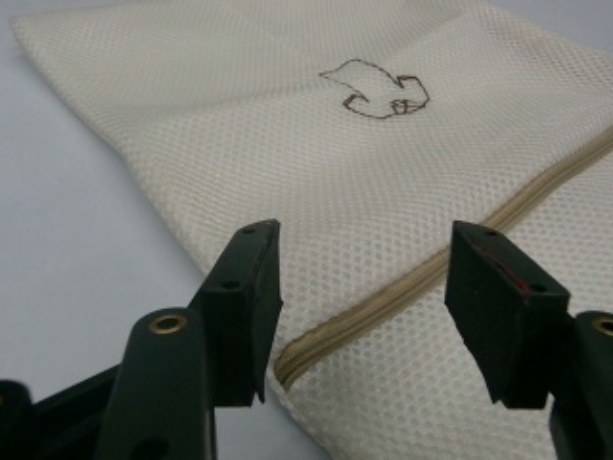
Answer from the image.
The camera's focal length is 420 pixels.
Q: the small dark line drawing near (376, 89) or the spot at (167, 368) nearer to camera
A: spot at (167, 368)
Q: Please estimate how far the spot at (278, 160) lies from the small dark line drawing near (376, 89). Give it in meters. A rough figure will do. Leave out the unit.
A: 0.09
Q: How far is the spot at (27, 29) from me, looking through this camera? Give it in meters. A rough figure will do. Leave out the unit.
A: 0.29
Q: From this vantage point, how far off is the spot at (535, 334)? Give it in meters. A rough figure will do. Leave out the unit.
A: 0.07
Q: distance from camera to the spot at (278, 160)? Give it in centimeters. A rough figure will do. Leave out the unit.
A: 22
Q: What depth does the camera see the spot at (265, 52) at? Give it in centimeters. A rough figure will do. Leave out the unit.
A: 29
